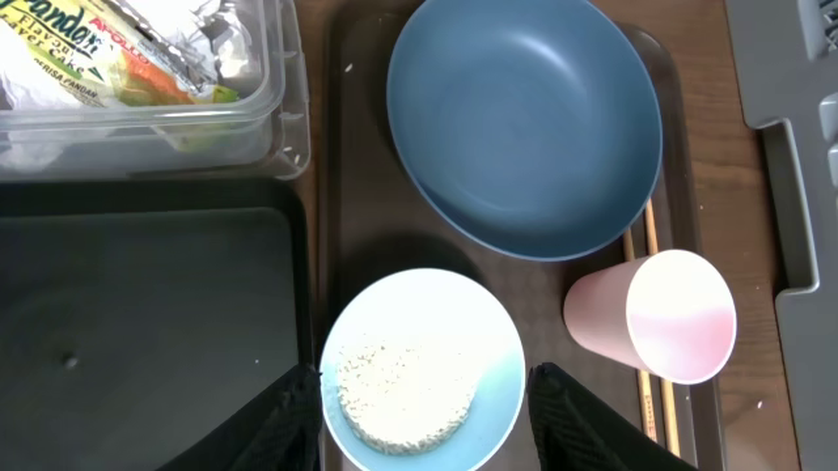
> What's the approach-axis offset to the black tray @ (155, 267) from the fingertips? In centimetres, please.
14.9 cm
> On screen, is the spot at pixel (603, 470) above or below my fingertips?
below
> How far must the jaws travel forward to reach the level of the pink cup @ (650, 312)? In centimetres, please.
16.5 cm
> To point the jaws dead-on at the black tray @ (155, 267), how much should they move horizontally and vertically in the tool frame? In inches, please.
left: 6.3 in / down: 2.2 in
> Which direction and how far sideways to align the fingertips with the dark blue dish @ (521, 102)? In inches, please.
right: 3.1 in
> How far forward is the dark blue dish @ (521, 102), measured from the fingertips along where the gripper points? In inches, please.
10.9 in
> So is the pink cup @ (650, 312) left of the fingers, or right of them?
right
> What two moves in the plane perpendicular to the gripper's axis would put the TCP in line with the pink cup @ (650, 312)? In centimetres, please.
right: 15.5 cm / down: 10.0 cm
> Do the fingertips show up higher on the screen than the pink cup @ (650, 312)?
no
